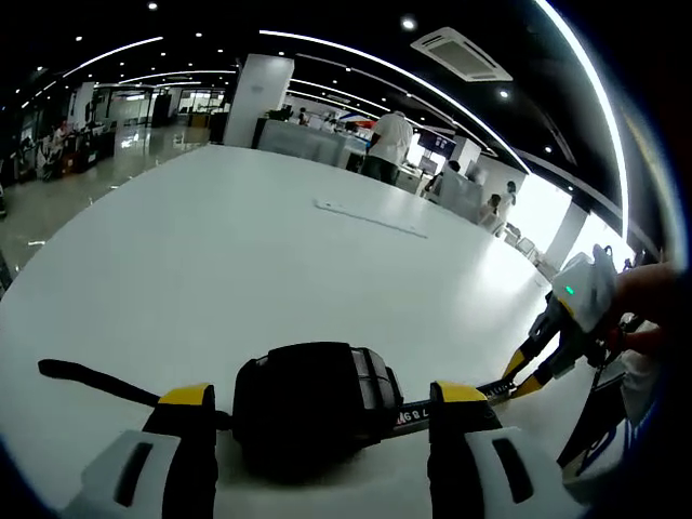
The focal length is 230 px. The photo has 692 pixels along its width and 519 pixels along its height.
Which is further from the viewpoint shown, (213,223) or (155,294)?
(213,223)

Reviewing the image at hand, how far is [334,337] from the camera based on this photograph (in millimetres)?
214

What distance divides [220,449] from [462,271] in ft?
1.587

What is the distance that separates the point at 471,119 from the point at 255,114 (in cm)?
468.0

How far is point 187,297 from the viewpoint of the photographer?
0.652 ft

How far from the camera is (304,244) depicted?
13.44 inches

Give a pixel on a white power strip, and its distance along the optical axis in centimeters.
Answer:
(368, 216), 52.5 centimeters

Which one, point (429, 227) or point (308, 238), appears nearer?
point (308, 238)

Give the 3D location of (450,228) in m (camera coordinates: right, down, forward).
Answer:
(0.391, -0.154, 0.693)

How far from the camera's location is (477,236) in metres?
0.754

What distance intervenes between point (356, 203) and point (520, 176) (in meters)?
6.174

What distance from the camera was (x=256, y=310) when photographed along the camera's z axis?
0.214 meters

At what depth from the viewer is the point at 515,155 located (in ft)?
12.123

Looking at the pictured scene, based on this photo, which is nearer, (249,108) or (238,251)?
(238,251)

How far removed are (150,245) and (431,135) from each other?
639.9cm

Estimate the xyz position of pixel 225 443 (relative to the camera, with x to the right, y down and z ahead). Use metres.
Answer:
(-0.072, 0.112, 0.108)

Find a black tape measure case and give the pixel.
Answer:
(313, 406)

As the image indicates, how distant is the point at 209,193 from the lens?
430mm

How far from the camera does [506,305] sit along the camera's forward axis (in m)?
0.366
